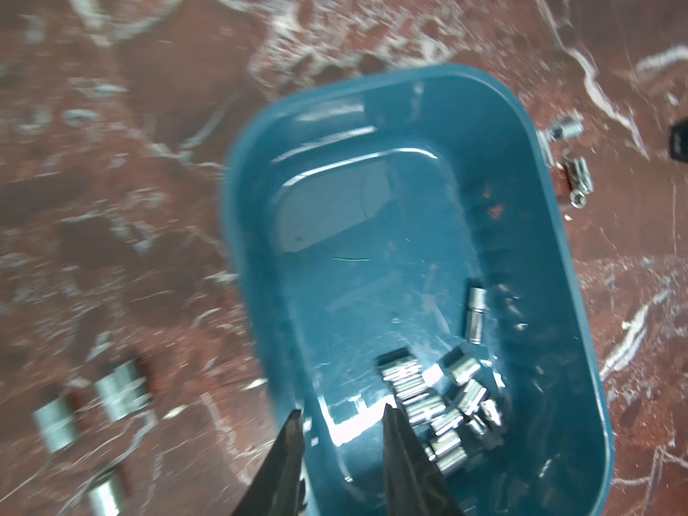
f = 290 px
The surface at (148, 343) is less than 7.2 cm from camera, true? -> no
Which is closer to the camera if you compare the surface at (647, 419) and the surface at (482, 371)? -> the surface at (482, 371)
Quick check: how far is the surface at (373, 264) from the surface at (9, 449)? -> 23.2 cm
The surface at (9, 449) — depth? -> 16.3 cm
what is distance of the surface at (373, 264) to the camera -> 20.1 cm
Where along the depth axis is the surface at (25, 318), counting from the camera? -> 16.5 cm
